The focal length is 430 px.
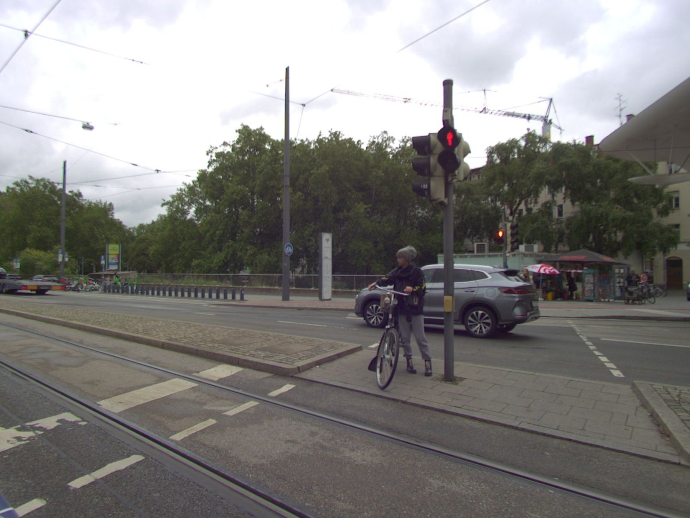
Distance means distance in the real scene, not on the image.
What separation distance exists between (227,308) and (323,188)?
117ft

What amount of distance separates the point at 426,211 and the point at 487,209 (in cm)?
1963

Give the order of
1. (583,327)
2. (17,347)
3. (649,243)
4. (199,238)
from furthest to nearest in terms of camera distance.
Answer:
(199,238)
(649,243)
(583,327)
(17,347)

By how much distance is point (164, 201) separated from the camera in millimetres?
69429

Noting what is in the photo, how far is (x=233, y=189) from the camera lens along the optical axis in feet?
196

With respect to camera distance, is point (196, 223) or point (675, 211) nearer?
point (675, 211)

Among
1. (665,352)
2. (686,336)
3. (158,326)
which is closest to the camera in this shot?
(665,352)

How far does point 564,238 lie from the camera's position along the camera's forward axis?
47718mm

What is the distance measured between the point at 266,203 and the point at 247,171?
18.0 meters

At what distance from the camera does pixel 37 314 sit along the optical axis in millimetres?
12089

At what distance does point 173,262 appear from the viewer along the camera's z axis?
68.8 metres

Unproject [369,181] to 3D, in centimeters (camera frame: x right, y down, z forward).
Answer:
(310, -994, 5715)

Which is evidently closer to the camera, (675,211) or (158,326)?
(158,326)

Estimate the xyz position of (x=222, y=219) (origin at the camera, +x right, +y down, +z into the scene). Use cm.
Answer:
(-1801, -561, 6188)

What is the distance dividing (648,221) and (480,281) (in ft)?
132

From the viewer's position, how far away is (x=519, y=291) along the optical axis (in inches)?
374

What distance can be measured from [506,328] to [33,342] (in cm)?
970

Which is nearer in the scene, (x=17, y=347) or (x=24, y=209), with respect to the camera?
(x=17, y=347)

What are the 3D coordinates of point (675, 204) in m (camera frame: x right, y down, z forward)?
(36.55, -5.88, 50.98)

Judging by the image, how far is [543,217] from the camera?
4687 centimetres

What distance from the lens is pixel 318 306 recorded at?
1738cm

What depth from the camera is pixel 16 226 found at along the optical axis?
72018 mm

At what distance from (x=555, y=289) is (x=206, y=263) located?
58.6 meters
